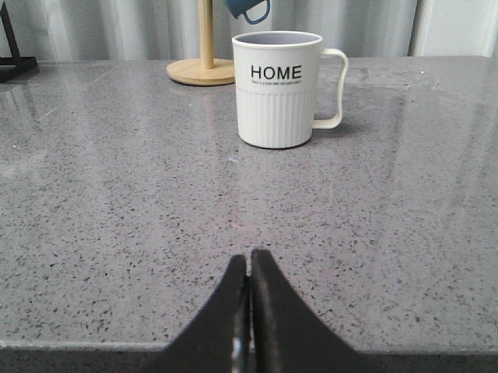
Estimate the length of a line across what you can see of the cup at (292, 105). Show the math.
Physical span ≈ 11.1 cm
Opposite edges: (288, 31), (295, 146)
Apparent span = √((295 − 288)² + (146 − 31)²) = 115 px
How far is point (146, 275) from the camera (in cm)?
20.7
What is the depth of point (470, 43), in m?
0.723
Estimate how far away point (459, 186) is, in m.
0.292
